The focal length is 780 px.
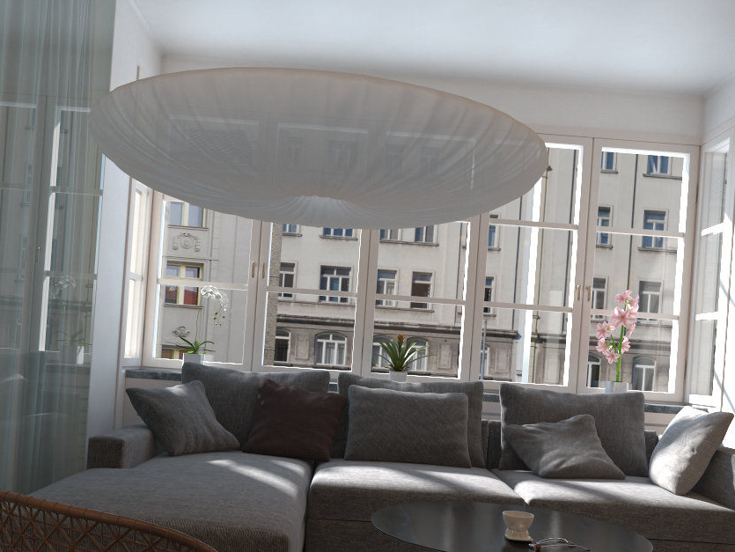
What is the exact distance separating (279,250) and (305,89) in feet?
197

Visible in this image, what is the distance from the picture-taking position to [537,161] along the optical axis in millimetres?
2368

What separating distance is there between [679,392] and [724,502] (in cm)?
150

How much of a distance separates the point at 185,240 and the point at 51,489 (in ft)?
202

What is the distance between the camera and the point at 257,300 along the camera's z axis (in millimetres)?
4914

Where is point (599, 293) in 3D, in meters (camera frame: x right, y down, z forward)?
(15.76, 1.22, 53.14)

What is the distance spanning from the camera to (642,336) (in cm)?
5162

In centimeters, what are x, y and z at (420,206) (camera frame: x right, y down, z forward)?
(16, -21, 247)

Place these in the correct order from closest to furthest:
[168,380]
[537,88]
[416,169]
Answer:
1. [416,169]
2. [168,380]
3. [537,88]

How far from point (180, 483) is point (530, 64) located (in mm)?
3267

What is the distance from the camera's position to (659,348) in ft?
167

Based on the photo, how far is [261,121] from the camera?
1.99 meters

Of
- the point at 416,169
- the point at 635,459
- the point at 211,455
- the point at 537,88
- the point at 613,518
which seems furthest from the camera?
the point at 537,88

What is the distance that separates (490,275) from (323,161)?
2237 inches

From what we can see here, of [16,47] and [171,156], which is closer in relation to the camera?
[171,156]

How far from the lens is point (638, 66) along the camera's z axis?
15.5ft

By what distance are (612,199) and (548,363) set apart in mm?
11905

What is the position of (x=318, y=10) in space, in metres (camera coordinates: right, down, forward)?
(-0.26, -1.40, 4.29)

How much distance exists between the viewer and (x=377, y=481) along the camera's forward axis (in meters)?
3.41

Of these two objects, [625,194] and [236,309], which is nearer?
[625,194]

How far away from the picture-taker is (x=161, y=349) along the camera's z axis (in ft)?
203

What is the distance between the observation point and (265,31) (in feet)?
15.1

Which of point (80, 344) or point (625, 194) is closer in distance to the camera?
point (80, 344)
